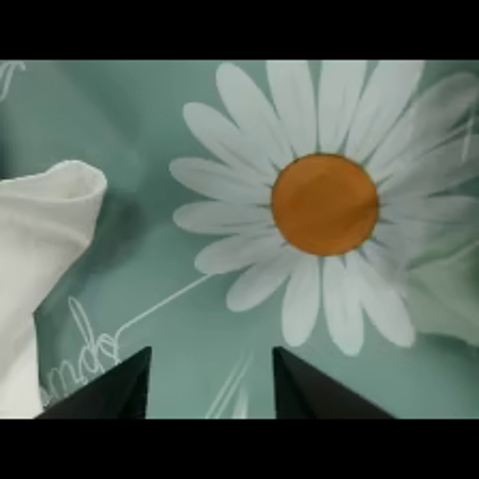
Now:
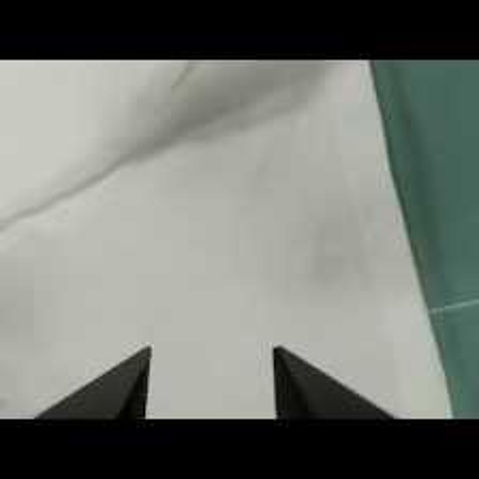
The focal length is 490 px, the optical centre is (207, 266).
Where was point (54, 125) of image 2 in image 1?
out of view
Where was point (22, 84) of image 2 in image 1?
out of view
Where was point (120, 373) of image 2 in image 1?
on the gripper
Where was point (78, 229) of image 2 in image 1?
out of view
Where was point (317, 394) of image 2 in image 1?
on the gripper
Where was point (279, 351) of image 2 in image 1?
on the gripper
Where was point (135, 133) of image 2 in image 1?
out of view
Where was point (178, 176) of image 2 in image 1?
out of view
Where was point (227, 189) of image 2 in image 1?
out of view
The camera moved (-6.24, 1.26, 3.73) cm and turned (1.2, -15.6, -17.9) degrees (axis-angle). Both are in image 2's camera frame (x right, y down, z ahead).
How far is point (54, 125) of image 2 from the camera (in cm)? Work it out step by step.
Same point in image 1: out of view, so can't triangulate
Estimated depth ≈ 36.9 cm
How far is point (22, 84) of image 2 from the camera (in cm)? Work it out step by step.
Same point in image 1: out of view, so can't triangulate
Estimated depth ≈ 37.8 cm
